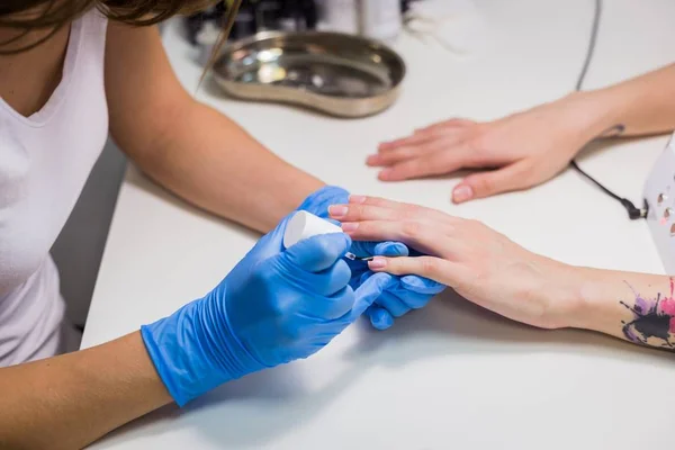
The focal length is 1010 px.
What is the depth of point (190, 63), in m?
1.055
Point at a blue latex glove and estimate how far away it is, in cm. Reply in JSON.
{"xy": [260, 314], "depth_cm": 68.1}
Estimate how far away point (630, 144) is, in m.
0.918
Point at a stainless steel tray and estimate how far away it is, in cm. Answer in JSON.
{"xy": [313, 72], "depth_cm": 103.8}
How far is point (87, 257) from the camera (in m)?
1.110
